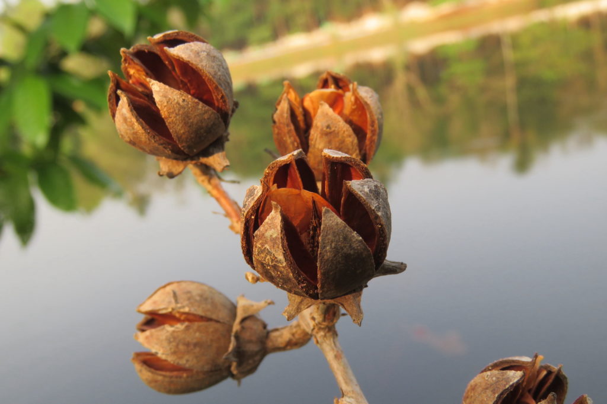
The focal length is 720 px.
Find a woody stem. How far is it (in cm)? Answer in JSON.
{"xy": [218, 194], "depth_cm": 11.1}
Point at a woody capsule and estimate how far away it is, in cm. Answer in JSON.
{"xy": [318, 230], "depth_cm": 8.4}
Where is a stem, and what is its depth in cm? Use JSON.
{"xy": [333, 350], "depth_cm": 10.0}
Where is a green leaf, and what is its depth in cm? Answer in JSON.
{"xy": [32, 108], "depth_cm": 22.5}
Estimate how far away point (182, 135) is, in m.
0.10
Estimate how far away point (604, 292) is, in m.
0.15
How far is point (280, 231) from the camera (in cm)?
8.1
